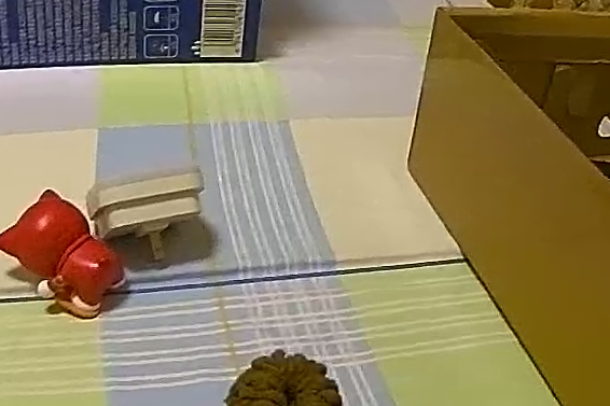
Input: Is this statement false or true: the cardboard box at pixel column 148, row 10 is smaller than the red figurine in real life?
A. false
B. true
Output: A. false
Input: If a label said the red figurine is shorter than the cardboard box at pixel column 148, row 10, would the label be inaccurate?
A. yes
B. no
Output: B. no
Input: If I push the red figurine from its right side, will it move toward the centre or away from the centre of the photo?
A. toward the centre
B. away from the centre
Output: B. away from the centre
